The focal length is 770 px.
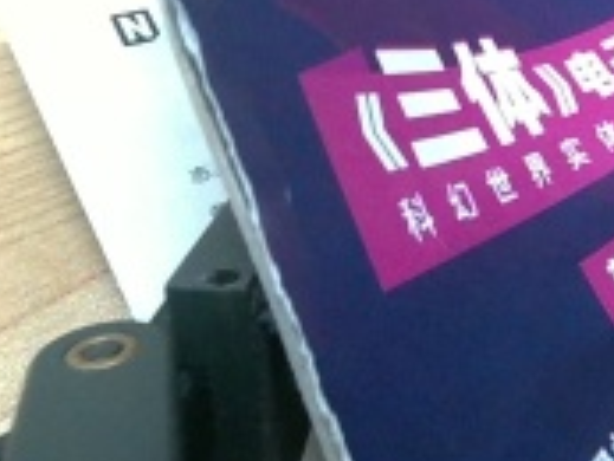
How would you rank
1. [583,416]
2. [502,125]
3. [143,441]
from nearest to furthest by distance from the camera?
1. [143,441]
2. [583,416]
3. [502,125]

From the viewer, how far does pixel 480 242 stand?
10.6cm

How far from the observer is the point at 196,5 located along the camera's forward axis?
106mm

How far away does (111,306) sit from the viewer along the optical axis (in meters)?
0.119

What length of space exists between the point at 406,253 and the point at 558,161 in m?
0.031

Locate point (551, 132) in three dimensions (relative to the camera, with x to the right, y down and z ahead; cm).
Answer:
(3.9, -1.5, 11.7)

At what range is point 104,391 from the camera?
7.0 cm

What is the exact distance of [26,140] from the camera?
0.437ft

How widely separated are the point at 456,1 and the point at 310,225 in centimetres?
5.4

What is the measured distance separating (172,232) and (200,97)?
30mm

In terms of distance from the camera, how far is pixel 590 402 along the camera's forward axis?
0.318ft

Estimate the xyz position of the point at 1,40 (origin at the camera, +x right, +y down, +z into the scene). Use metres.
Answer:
(-0.050, -0.032, 0.143)

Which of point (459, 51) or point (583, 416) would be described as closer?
point (583, 416)

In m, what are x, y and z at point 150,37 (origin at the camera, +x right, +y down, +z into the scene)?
(-0.026, -0.034, 0.142)

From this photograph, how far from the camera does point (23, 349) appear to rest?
116mm

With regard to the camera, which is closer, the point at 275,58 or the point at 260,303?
the point at 260,303

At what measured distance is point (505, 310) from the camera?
10.1cm

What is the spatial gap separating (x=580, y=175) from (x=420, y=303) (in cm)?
3.6

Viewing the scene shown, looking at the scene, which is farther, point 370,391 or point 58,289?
point 58,289

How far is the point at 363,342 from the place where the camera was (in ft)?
0.295

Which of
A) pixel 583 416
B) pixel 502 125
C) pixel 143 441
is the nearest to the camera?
pixel 143 441

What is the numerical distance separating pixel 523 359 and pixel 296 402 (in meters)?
0.032
